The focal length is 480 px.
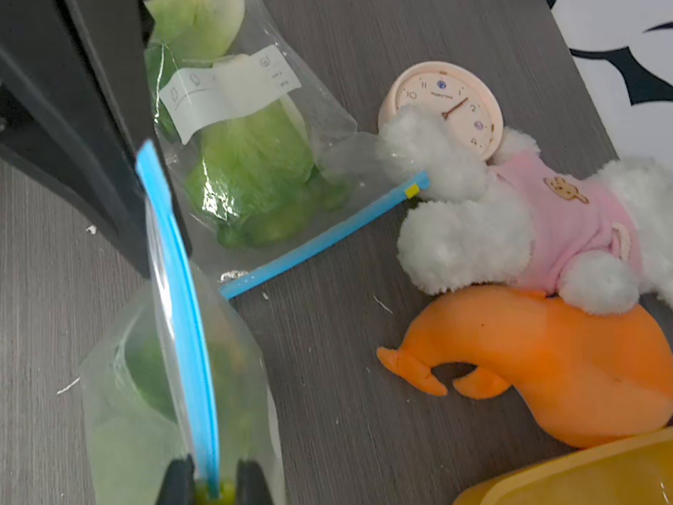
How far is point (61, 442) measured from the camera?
0.366 m

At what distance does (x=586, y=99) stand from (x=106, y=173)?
2.185 ft

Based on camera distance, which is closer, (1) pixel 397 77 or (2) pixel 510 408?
(2) pixel 510 408

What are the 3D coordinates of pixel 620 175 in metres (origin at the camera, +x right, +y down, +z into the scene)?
(0.245, -0.067, 0.496)

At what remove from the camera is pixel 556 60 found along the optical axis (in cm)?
65.7

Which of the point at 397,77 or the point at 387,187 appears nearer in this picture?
the point at 387,187

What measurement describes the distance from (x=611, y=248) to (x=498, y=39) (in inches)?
11.78

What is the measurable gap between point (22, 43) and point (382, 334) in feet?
1.384

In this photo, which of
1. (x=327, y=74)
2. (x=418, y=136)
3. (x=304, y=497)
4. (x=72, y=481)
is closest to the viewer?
(x=72, y=481)

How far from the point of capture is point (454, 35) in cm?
62.3

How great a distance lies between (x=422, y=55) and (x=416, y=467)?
0.421m

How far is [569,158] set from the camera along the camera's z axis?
0.614 m

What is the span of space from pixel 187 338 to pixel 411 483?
1.293ft

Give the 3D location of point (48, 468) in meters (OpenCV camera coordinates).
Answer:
(-0.233, 0.165, 0.358)

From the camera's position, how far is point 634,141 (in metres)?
0.627

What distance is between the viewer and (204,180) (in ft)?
1.263

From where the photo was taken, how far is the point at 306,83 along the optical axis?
1.415ft

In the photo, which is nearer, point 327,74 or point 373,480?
point 373,480

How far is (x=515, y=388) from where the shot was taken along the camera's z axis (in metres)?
0.503

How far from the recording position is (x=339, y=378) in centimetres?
45.5

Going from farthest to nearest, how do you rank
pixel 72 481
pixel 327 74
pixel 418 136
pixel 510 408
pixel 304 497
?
pixel 327 74
pixel 510 408
pixel 418 136
pixel 304 497
pixel 72 481

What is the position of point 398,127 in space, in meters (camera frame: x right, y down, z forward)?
(0.052, -0.109, 0.457)

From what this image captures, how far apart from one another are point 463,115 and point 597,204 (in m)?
0.150
